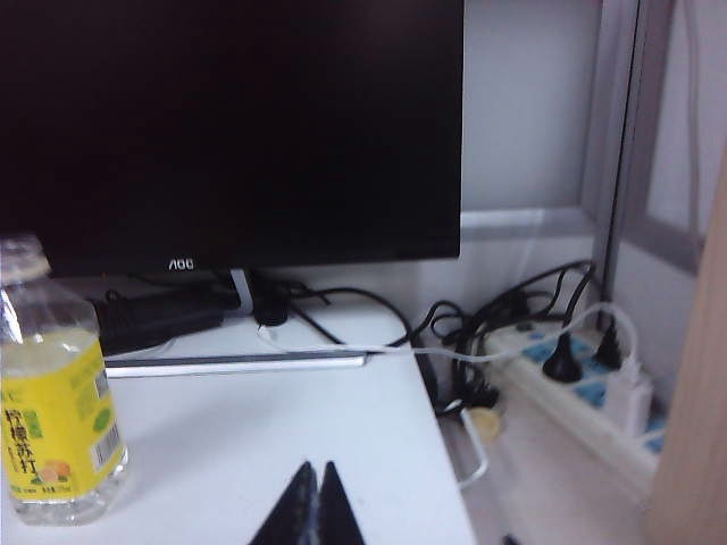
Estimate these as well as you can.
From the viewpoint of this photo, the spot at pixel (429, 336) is 61 centimeters away.
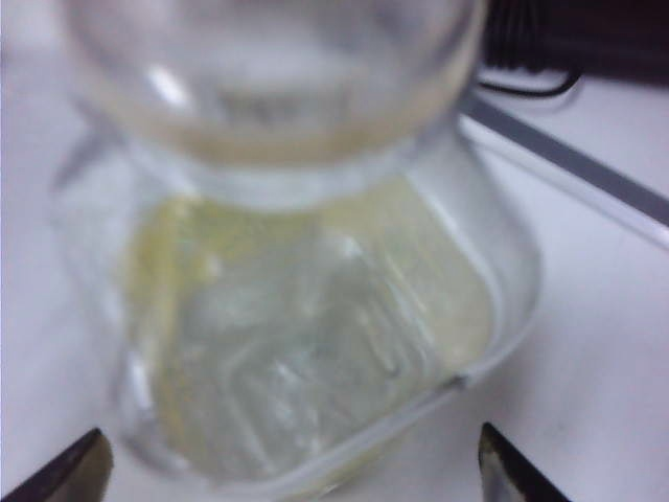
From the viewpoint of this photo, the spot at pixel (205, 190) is 22 centimeters away.
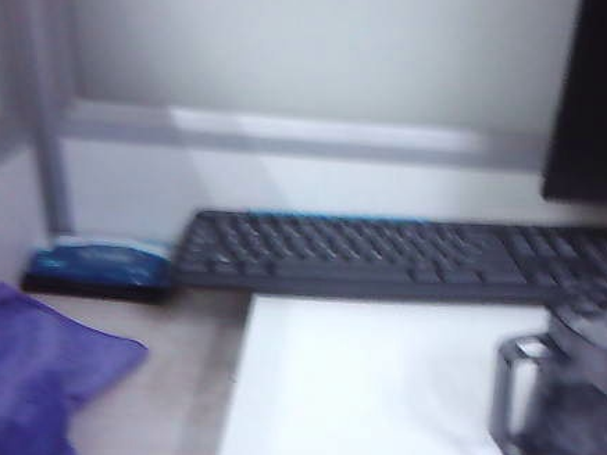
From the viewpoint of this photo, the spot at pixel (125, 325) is 57 centimeters away.
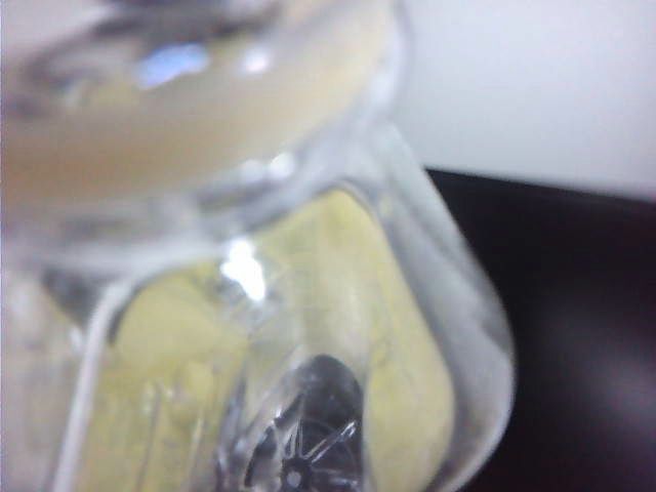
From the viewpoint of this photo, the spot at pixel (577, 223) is 21 centimeters away.
